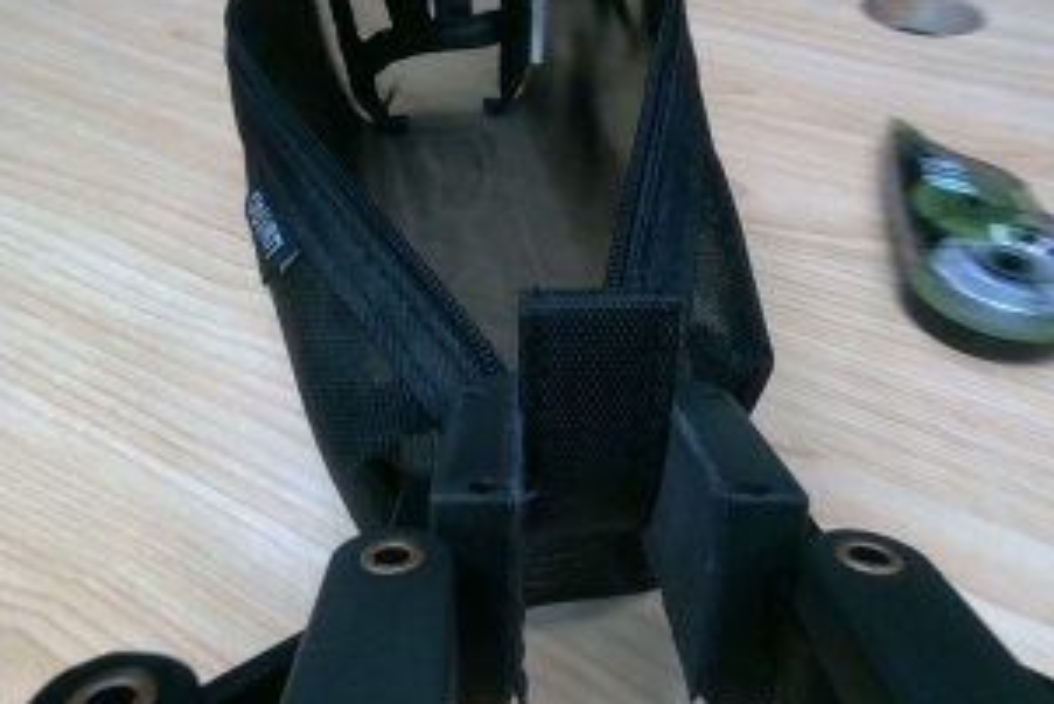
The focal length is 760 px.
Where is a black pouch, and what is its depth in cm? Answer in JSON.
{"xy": [498, 236], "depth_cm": 22.5}
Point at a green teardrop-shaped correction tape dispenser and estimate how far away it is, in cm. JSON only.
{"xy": [1010, 278], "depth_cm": 19.1}
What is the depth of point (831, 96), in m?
0.281
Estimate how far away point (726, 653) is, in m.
0.080
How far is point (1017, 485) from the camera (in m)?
0.168
